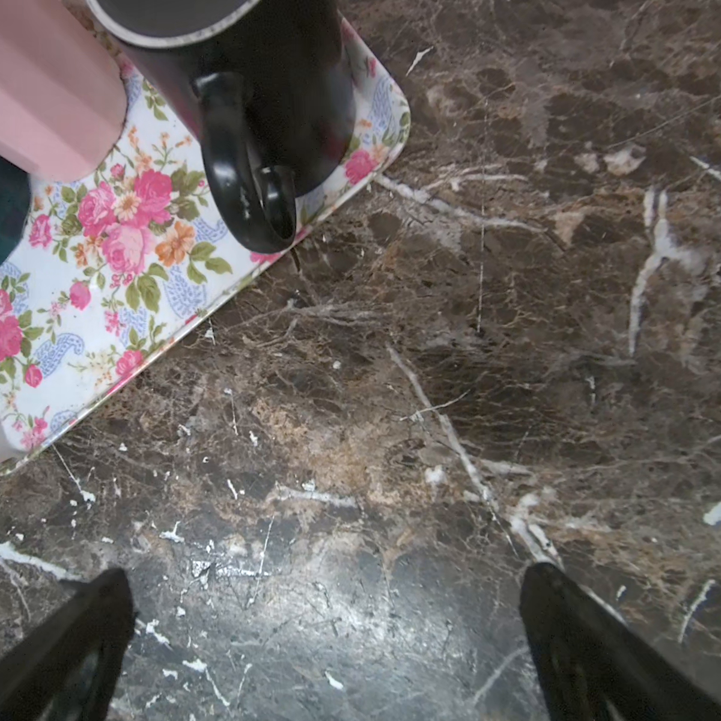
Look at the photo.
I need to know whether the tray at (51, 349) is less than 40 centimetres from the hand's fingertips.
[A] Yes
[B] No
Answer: [A]
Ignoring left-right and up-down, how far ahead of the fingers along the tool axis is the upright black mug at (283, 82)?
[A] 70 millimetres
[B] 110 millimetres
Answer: [B]
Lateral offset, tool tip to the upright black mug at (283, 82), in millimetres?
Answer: 15 millimetres to the left
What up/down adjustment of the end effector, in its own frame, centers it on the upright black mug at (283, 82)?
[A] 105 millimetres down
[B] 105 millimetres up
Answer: [B]
